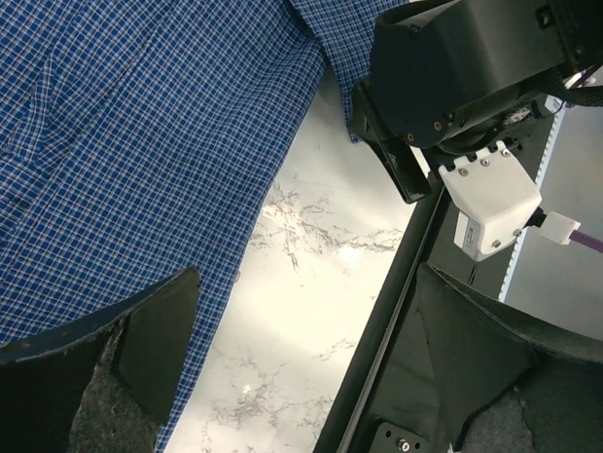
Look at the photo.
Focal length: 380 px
Ranking the spot at (375,90) and the spot at (347,443) by depth, the farther comes out as the spot at (347,443).
Of the spot at (339,336) and the spot at (147,111), the camera is closer to the spot at (147,111).
In the real scene, the spot at (339,336) and the spot at (266,259) are separated by 10 centimeters, point to point.
Between the spot at (266,259) and the spot at (474,446), the more distant from the lens is the spot at (266,259).
